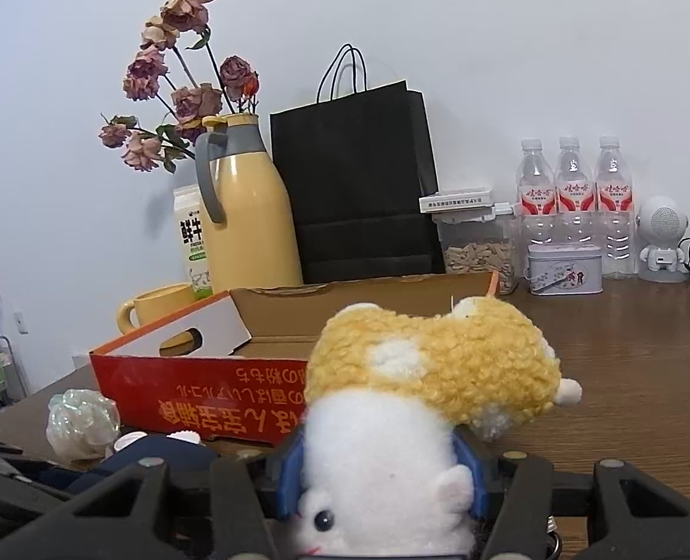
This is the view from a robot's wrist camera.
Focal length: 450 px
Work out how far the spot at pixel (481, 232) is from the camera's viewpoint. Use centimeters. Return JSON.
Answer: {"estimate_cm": 60.3}
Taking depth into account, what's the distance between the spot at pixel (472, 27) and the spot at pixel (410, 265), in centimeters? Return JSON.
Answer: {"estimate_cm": 42.9}
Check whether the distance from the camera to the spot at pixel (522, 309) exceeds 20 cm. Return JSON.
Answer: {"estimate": true}
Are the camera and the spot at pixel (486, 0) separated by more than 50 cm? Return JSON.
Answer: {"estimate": true}
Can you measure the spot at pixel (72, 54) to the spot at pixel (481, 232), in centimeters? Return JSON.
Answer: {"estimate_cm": 126.3}
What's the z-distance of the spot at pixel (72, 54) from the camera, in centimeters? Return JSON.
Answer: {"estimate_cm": 102.8}
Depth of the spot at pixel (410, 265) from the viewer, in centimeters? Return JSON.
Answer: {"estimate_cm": 66.2}
